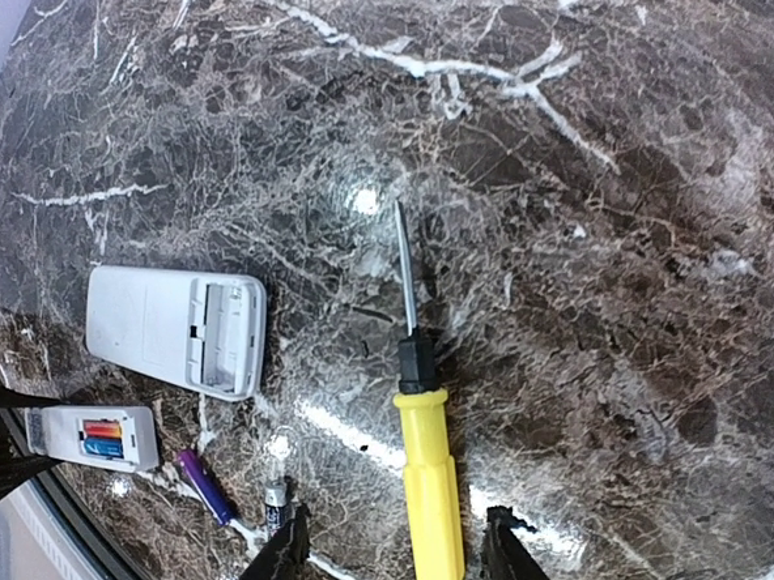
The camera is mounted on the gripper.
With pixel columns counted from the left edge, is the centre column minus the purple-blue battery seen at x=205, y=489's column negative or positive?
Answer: Positive
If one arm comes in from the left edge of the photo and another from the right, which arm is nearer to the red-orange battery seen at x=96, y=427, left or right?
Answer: Left
